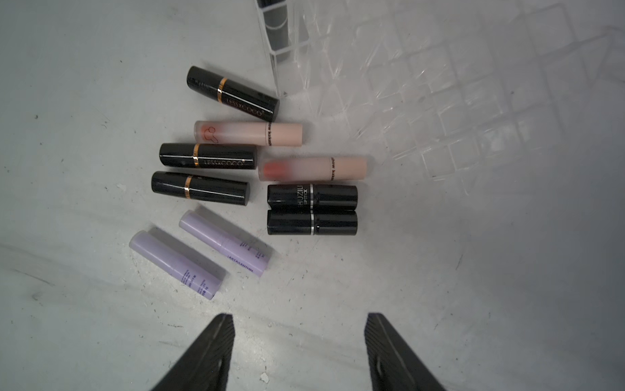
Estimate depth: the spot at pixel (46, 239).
18.9cm
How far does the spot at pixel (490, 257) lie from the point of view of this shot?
22.0cm
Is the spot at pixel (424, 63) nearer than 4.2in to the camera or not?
no
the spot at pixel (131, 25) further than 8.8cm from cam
yes
